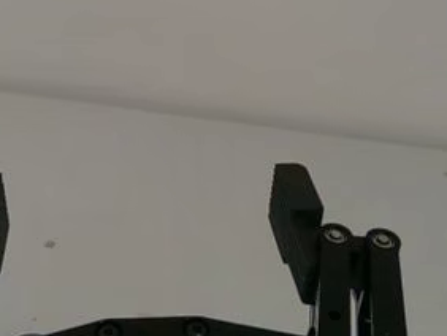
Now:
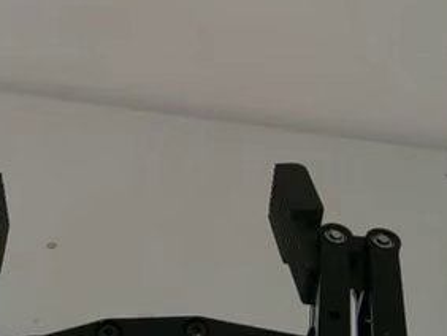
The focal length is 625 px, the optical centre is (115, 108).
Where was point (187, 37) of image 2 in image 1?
[187, 36]
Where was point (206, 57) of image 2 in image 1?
[206, 57]
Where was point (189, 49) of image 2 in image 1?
[189, 49]
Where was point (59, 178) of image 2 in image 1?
[58, 177]
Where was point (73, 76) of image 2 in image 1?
[73, 76]
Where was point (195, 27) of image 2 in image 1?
[195, 27]
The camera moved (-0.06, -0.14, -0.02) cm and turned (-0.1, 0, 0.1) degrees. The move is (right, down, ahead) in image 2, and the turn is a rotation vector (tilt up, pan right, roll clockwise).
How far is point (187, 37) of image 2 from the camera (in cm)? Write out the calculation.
Match in image 1: (187, 36)
Lens distortion: small
With the camera's turn undone = (187, 36) rotated by (0.1, 0, -0.1) degrees = (187, 35)
Parallax in y = 35 - 37 = -2 px, too small to triangulate
Depth by eye ≈ 48.8 cm
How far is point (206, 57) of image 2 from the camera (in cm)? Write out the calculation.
Match in image 1: (206, 57)
Lens distortion: small
With the camera's turn undone = (206, 57) rotated by (0.1, 0, -0.1) degrees = (206, 56)
Parallax in y = 56 - 57 = -1 px, too small to triangulate
Depth by eye ≈ 49.4 cm
